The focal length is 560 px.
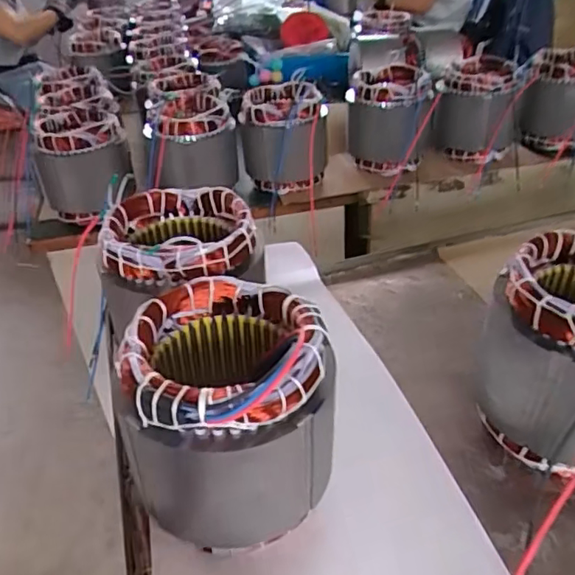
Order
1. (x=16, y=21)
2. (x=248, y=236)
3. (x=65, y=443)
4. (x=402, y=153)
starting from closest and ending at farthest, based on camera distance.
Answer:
1. (x=248, y=236)
2. (x=402, y=153)
3. (x=65, y=443)
4. (x=16, y=21)

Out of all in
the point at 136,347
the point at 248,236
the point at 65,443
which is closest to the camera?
the point at 136,347

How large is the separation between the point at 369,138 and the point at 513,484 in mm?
784

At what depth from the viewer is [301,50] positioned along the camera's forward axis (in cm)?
160.5

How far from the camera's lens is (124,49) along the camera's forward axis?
1.664 meters

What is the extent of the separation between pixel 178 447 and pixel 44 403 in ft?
5.238

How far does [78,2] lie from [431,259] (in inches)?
80.96

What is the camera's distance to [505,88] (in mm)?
1071

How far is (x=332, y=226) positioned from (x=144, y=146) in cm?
38.2

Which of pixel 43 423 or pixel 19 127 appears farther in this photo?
pixel 19 127

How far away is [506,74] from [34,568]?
4.798 feet

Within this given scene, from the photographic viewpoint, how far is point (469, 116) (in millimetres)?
1103

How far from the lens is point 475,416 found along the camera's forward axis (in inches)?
21.03

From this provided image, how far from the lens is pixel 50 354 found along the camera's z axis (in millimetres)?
1933

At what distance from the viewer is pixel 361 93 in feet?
3.526

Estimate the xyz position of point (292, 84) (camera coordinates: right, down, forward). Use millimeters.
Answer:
(9, -389, 1077)

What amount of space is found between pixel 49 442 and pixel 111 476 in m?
0.292

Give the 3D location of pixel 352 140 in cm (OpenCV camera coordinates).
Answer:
(13.0, -29.5, 112.8)

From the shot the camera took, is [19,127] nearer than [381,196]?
No

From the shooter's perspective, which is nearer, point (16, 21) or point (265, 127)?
point (265, 127)

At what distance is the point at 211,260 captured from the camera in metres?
0.491

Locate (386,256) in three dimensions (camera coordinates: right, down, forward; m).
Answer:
(0.135, -0.043, 0.767)

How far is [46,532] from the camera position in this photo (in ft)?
4.328
